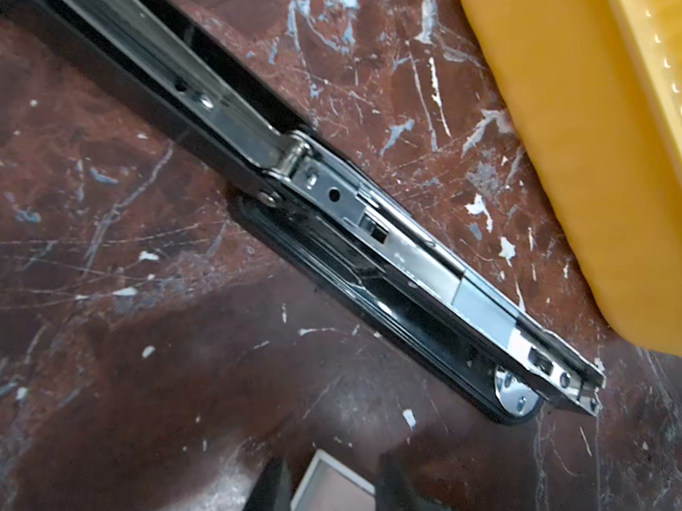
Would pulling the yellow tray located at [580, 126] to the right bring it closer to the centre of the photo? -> no
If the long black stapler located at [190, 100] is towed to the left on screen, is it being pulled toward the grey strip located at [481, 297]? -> no
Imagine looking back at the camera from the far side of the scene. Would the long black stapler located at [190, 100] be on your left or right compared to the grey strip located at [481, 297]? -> right
